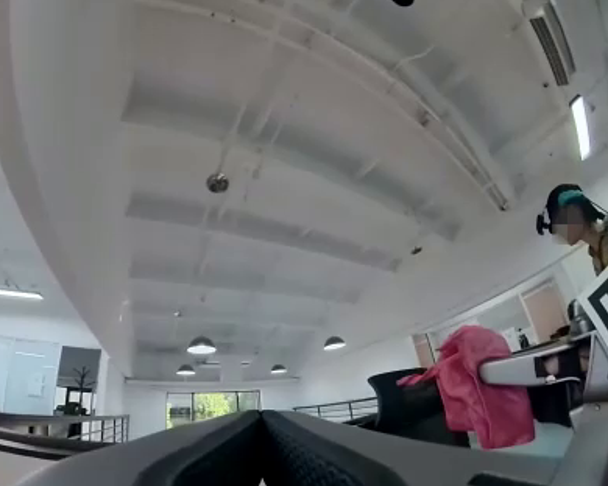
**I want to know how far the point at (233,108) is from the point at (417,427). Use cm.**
275.3 cm

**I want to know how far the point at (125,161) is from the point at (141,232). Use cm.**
123.6 cm

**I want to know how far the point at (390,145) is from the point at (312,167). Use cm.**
101.2 cm

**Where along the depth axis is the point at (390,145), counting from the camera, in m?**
2.937 m

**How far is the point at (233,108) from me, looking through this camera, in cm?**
224.1 cm

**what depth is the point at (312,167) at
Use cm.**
291.0 cm

